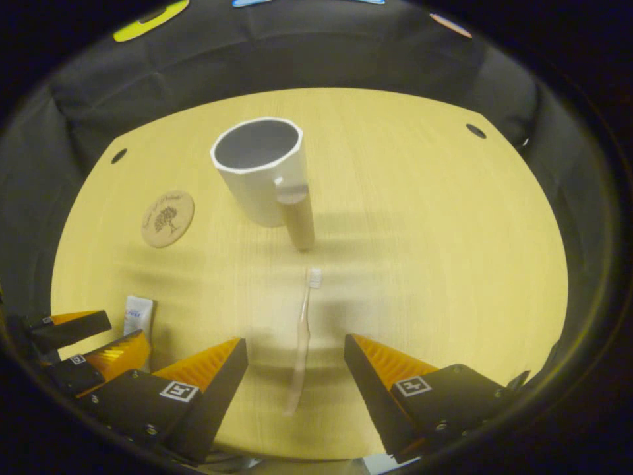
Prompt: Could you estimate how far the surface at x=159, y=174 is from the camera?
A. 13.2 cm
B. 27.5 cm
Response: B

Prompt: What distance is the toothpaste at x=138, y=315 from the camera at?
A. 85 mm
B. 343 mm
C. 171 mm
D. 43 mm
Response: C

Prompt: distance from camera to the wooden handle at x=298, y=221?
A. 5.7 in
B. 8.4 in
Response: A

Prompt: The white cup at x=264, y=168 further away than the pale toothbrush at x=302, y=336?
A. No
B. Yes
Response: A

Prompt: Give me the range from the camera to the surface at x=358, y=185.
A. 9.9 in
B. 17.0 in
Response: A

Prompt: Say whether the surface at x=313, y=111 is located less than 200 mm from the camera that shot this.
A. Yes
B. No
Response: B

